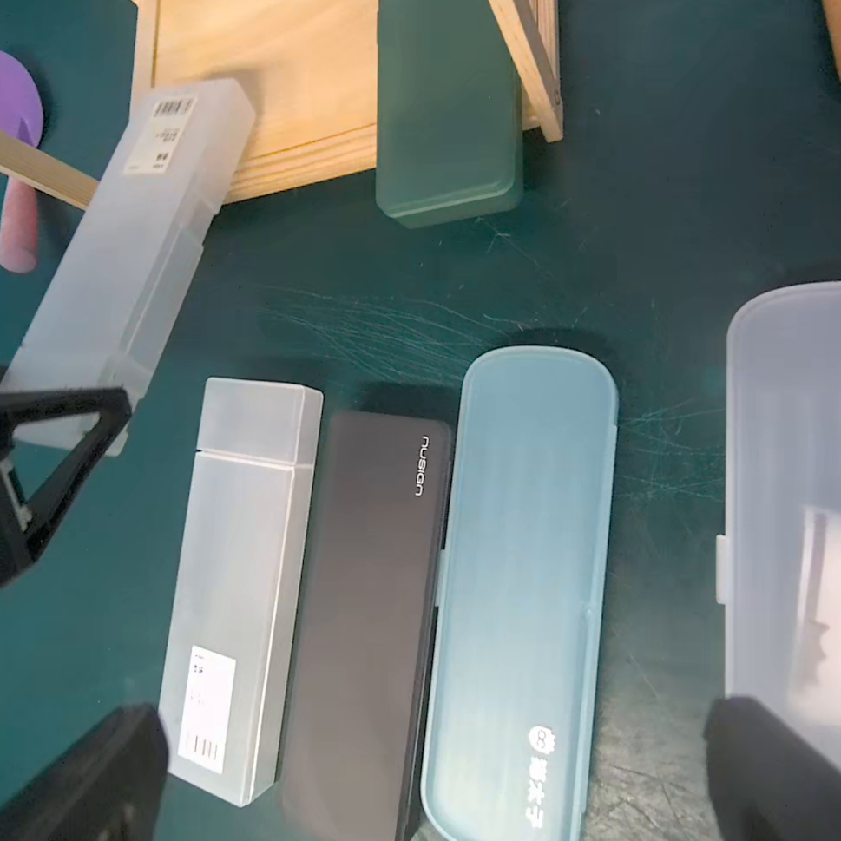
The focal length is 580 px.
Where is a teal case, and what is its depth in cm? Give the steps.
Position in the image: (523, 562)
Edges: (439, 603), (600, 617)
Apparent size = sqrt((600 - 439)**2 + (617 - 603)**2) = 162 px
Real size ~ 7.5 cm
Distance = focal length * real size / apparent size = 580 * 7.5 / 162 = 26.9 cm
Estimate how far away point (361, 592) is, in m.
0.294
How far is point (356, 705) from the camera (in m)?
0.289
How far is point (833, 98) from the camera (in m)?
0.255
